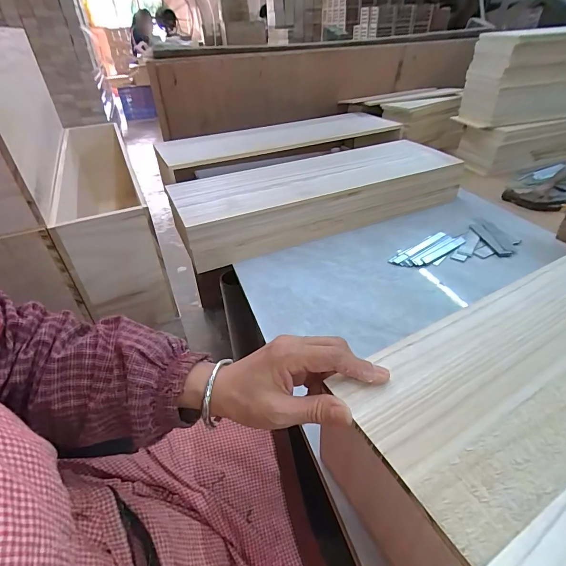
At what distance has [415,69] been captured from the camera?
107.5cm

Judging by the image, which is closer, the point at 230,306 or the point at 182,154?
the point at 182,154

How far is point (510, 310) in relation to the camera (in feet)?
1.075

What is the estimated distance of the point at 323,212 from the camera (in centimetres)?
65.9

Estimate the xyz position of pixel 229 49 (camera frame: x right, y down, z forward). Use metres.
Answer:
(-0.141, -0.615, 0.913)

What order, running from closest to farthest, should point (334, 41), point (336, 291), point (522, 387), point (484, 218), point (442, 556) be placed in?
point (442, 556)
point (522, 387)
point (336, 291)
point (484, 218)
point (334, 41)

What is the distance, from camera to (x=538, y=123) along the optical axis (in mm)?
862

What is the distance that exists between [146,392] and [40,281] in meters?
0.279

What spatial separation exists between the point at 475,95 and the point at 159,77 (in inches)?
31.49

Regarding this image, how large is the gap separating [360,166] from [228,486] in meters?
0.658

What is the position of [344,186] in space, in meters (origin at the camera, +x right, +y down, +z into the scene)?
(0.118, -0.185, 0.661)

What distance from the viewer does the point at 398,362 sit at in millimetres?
285

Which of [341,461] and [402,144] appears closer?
[341,461]

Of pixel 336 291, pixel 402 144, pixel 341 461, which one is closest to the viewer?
pixel 341 461

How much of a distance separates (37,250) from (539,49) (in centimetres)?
106.0

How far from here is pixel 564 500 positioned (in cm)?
20.0

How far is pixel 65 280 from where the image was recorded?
463 millimetres

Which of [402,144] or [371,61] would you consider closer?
[402,144]

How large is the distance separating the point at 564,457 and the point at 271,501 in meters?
0.362

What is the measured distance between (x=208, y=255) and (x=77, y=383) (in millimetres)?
340

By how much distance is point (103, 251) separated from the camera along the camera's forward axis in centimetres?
47.3

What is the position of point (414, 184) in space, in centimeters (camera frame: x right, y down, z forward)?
(27.0, -20.4, 71.5)

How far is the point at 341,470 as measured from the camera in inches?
12.10
